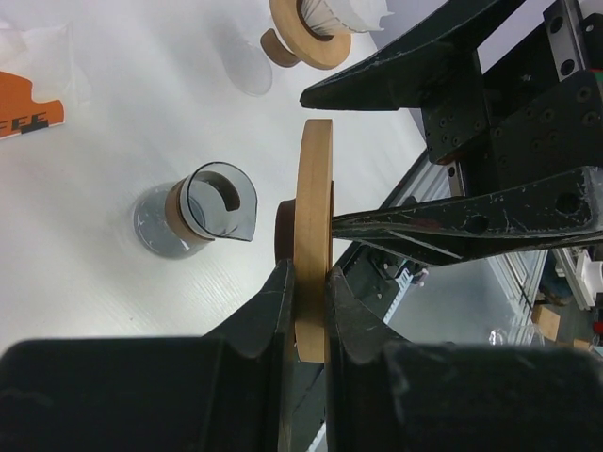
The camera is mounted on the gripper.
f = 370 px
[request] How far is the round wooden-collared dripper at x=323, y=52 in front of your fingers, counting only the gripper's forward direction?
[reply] 356 millimetres from the fingertips.
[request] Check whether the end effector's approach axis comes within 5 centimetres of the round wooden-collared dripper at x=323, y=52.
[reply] No.
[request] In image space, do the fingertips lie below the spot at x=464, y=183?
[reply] Yes.
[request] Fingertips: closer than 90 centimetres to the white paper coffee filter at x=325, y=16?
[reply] Yes.
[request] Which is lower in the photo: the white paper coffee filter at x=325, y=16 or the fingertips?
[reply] The fingertips are lower in the photo.
